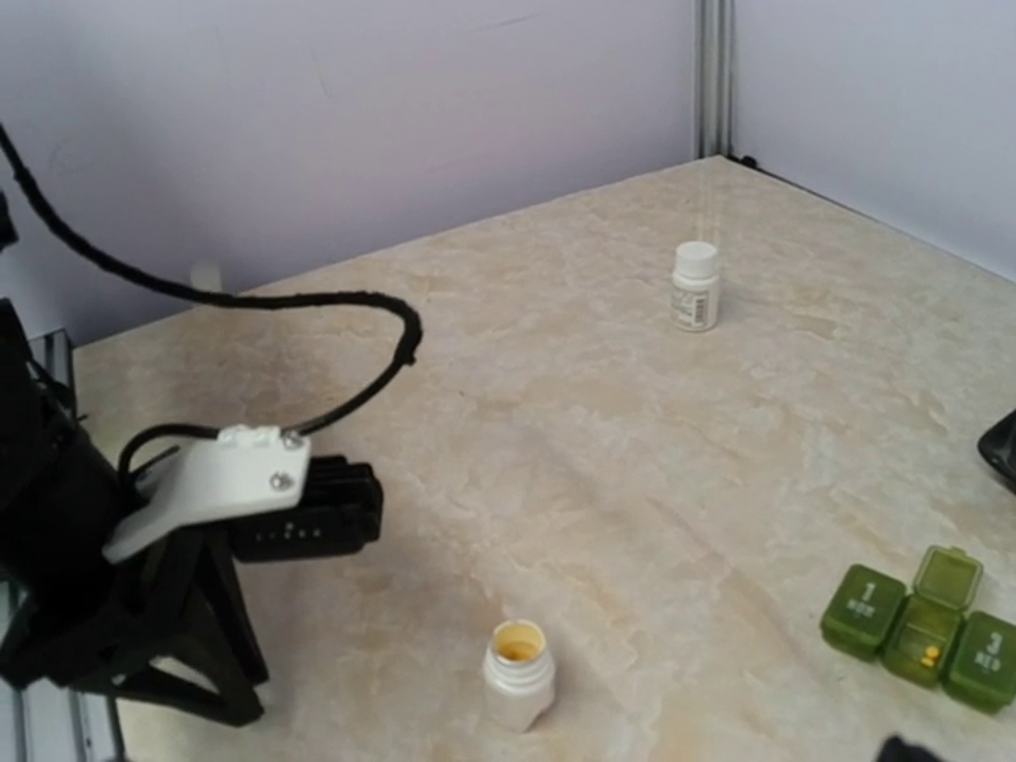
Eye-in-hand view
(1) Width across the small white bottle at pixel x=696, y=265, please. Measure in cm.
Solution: approx. 3.4 cm
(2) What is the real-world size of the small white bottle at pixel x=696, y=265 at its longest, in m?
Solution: approx. 0.064 m
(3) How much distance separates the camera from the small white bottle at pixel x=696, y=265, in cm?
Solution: approx. 55.6 cm
